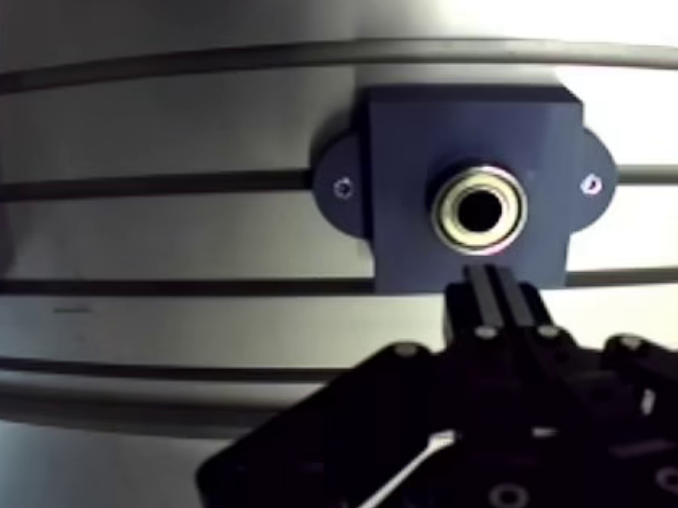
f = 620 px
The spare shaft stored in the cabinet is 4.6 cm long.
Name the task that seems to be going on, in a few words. Inserting a bearing into a housing
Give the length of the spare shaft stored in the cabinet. The spare shaft is 4.6 cm long.
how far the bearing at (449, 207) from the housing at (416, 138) 2.7 cm
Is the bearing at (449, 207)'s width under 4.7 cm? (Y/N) Y
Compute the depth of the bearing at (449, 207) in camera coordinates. 21.5 cm
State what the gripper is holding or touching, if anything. The gripper doesn't clearly appear to be holding anything, and its closed fingertips are just beside the metal ring.
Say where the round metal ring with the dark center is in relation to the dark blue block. The metal ring is set in the face of the dark blue block.
